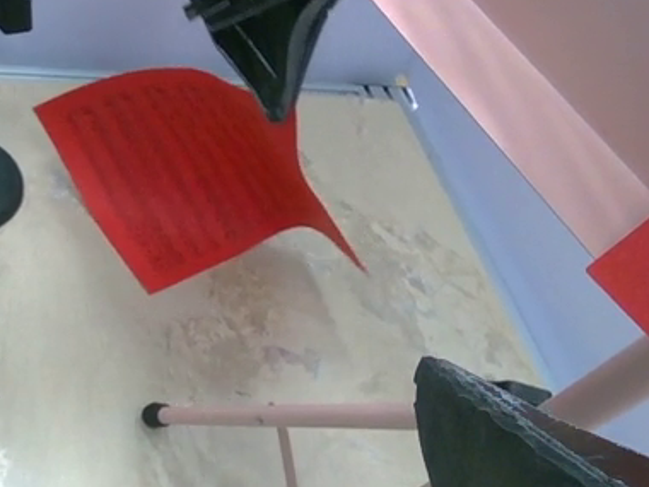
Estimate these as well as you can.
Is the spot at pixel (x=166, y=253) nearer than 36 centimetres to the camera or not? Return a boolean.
False
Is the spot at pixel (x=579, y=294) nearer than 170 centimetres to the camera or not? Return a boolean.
True
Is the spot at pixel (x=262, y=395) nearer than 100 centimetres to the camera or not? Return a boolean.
True
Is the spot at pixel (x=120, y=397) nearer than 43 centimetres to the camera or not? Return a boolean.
False
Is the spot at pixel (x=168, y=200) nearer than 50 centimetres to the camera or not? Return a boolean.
False
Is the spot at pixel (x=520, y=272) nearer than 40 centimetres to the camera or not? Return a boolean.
False
